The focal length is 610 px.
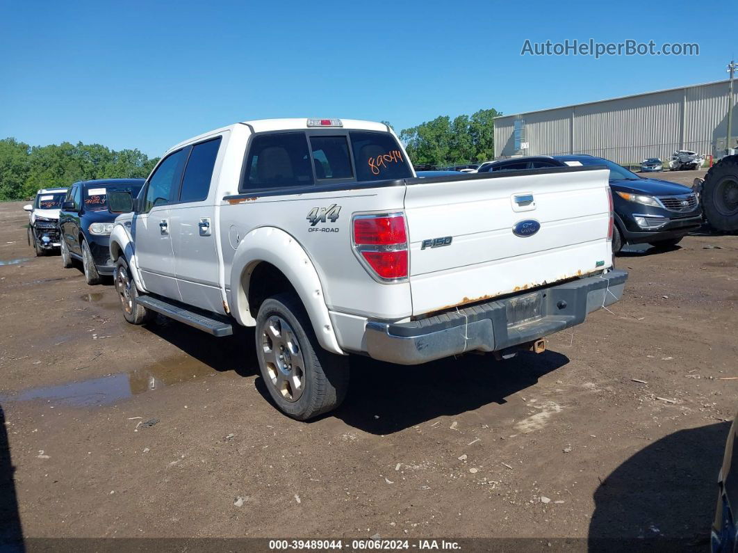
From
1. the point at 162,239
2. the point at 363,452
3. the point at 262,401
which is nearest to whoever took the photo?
the point at 363,452

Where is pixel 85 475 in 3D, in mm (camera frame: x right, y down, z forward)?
(-1819, 1277, 3887)

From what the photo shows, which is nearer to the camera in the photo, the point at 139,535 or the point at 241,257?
the point at 139,535

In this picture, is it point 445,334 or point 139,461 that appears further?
point 139,461

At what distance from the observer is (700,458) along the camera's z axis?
11.6 ft

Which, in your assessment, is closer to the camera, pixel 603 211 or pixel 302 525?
pixel 302 525

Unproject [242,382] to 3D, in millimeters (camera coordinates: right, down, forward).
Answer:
(-1127, 944, 5406)

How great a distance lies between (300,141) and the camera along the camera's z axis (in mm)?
5266

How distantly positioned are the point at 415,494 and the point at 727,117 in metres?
57.2

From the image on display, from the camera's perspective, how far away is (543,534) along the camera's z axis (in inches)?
116

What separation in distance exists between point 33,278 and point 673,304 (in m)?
12.2

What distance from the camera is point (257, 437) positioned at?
424cm

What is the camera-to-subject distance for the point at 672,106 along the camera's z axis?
5434 centimetres

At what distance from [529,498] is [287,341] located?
1.91m

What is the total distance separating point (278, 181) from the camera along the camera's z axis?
5.05m

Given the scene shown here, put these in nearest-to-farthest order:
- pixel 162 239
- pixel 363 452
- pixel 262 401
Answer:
pixel 363 452, pixel 262 401, pixel 162 239

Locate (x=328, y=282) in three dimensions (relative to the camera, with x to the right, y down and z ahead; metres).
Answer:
(-0.25, 0.03, 3.70)

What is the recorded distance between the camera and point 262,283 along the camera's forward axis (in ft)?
15.5

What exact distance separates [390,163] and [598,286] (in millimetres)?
2383

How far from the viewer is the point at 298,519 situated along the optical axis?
3229 mm

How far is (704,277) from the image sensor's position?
836 centimetres

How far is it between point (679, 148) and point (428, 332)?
58.4 metres

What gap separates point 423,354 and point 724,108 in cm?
5731
